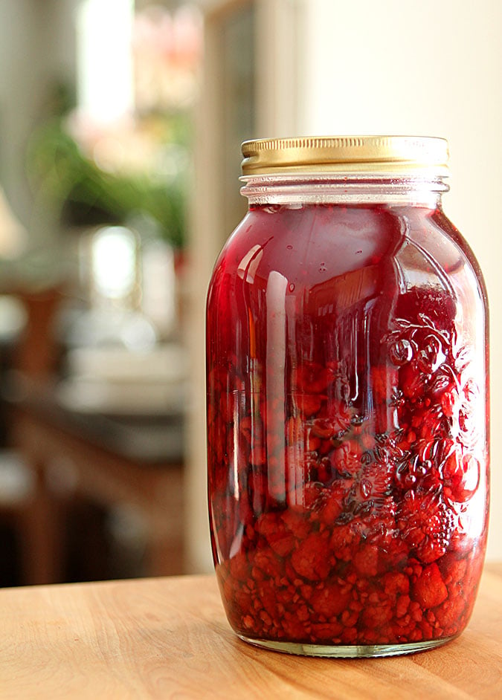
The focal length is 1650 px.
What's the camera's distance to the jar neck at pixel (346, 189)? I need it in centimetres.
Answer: 57
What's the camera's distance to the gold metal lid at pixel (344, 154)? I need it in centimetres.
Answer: 56
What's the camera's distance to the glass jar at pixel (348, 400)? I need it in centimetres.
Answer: 56
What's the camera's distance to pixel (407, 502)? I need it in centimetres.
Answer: 56
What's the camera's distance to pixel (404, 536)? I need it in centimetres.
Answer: 56
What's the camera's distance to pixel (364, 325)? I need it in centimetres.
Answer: 55
